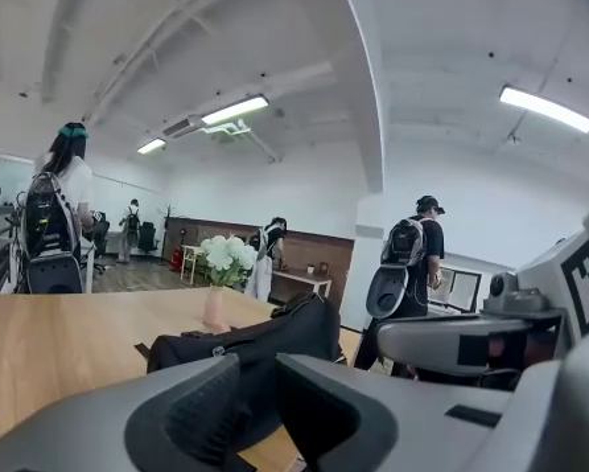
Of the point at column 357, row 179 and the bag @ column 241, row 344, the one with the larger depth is the point at column 357, row 179.
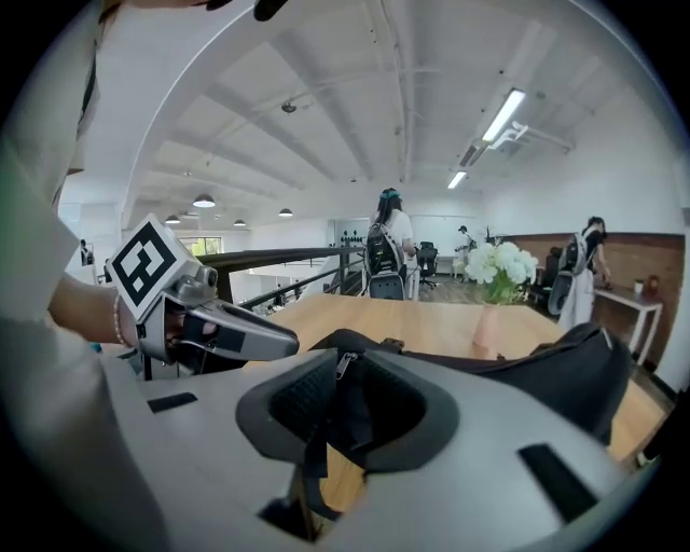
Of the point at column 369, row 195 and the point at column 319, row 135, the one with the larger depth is the point at column 369, row 195.
